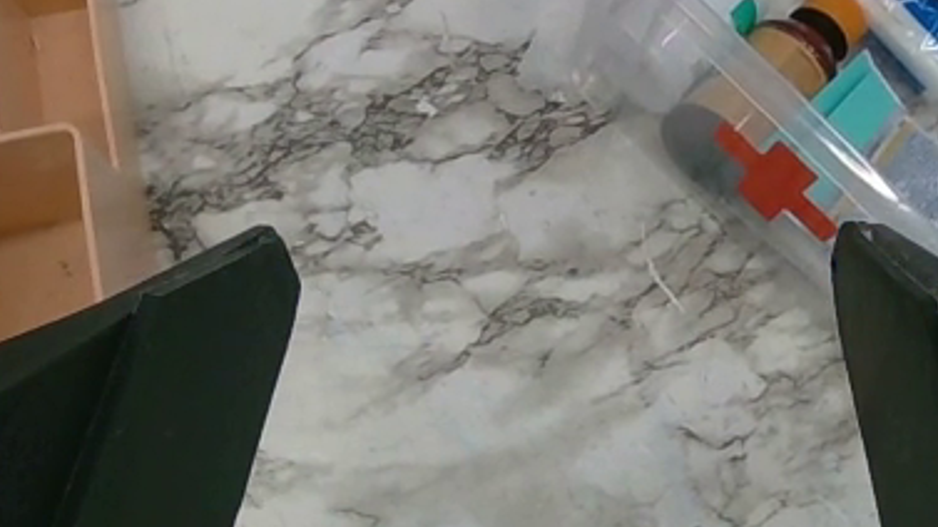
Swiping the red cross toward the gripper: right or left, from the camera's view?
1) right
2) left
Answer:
2
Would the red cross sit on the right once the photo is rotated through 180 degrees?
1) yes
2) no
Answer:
2
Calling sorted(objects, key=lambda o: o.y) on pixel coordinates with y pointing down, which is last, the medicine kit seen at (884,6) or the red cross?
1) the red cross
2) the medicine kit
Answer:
1
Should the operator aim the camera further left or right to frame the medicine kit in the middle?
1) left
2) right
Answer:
2
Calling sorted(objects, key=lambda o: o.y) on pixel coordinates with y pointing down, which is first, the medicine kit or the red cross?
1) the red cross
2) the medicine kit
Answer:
2
